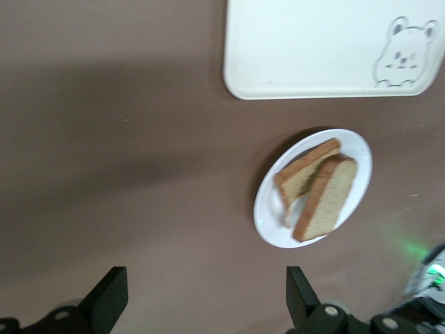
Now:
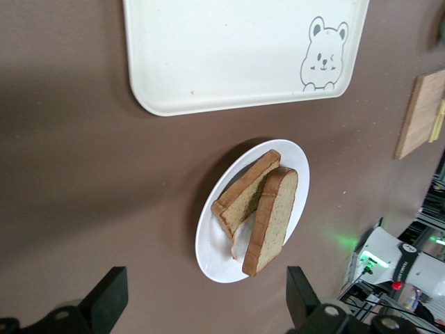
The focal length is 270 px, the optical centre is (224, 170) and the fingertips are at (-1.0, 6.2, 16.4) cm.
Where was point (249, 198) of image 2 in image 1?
[307, 177]
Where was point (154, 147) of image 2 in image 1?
[234, 123]
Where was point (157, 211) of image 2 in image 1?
[229, 175]
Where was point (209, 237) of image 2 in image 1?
[268, 203]
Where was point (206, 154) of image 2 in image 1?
[275, 134]
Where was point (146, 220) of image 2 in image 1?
[219, 179]
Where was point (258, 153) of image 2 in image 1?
[320, 139]
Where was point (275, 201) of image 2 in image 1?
[329, 182]
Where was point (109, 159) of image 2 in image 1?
[199, 128]
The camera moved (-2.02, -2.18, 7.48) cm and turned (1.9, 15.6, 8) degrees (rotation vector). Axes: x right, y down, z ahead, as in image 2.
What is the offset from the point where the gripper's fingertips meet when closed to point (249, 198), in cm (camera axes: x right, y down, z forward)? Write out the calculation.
Same point in image 1: (307, 177)
Lens distortion: small
Corrected for the turn = (307, 177) rotated by (-1.9, -15.6, -8) degrees = (232, 179)
Shift in y = 179 - 198 = -19 px
Pixels from centre = 179 - 170 = 9 px
Depth = (focal length * move down - pixels from centre * move ahead) / shift = (270 * (-2.18) - 9 * 7.48) / (-19) = (-588.6 - 67.32) / (-19) = -655.92 / (-19) = 34.5 cm
Right of the camera = (x - centre x) * depth / focal length = (249 - 224) * 34.5 / 270 = 3.2 cm
Down from the camera = (y - centre y) * depth / focal length = (198 - 170) * 34.5 / 270 = 3.6 cm
Offset = (right, down, depth) - fingertips = (3.2, 3.6, 34.5) - (-1.0, 6.2, 16.4) = (4.2, -2.6, 18.1) cm
Is that point where the fingertips would close? no
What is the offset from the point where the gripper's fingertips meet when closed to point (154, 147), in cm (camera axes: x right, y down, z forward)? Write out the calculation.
Same point in image 1: (234, 123)
Lens distortion: small
Corrected for the turn = (234, 123) rotated by (-1.9, -15.6, -8) degrees = (153, 135)
Shift in y = 135 - 147 = -12 px
Pixels from centre = 135 - 170 = -35 px
Depth = (focal length * move down - pixels from centre * move ahead) / shift = (270 * (-2.18) - (-35) * 7.48) / (-12) = (-588.6 - (-261.8)) / (-12) = -326.8 / (-12) = 27.2 cm
Right of the camera = (x - centre x) * depth / focal length = (154 - 224) * 27.2 / 270 = -7.1 cm
Down from the camera = (y - centre y) * depth / focal length = (147 - 170) * 27.2 / 270 = -2.3 cm
Offset = (right, down, depth) - fingertips = (-7.1, -2.3, 27.2) - (-1.0, 6.2, 16.4) = (-6.1, -8.5, 10.8) cm
Is that point where the fingertips would close? no
